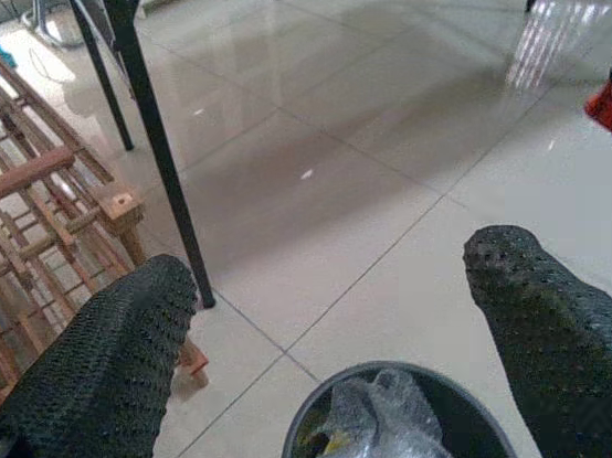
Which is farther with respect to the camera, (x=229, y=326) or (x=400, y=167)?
(x=400, y=167)

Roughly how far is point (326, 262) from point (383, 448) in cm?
46.4

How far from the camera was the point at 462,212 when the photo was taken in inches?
41.27

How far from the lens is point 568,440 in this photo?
6.7cm

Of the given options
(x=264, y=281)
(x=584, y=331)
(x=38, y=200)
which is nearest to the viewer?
(x=584, y=331)

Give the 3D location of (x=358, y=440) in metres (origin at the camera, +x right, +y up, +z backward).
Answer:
(0.064, -0.260, -0.544)

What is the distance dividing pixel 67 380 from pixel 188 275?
0.043 m

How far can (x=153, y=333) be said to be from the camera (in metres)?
0.077

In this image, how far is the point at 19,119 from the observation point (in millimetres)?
568

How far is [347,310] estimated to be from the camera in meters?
0.883

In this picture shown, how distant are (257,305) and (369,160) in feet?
1.639

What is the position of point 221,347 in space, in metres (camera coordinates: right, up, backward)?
(-0.159, -0.222, -0.834)

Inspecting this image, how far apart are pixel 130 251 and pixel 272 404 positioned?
416 millimetres

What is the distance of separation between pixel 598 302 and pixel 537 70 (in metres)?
1.617

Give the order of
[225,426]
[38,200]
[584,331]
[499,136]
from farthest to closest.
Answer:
[499,136], [225,426], [38,200], [584,331]

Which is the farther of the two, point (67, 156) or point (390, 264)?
point (390, 264)

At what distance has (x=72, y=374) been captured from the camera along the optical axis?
2.37 inches

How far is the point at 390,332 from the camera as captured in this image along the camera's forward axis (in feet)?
2.802

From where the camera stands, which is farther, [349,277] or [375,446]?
[349,277]

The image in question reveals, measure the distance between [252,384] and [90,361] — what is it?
77.5 centimetres

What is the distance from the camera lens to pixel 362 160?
1163 mm

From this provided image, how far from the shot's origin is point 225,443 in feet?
2.383

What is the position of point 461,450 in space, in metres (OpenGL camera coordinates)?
(0.192, -0.274, -0.548)
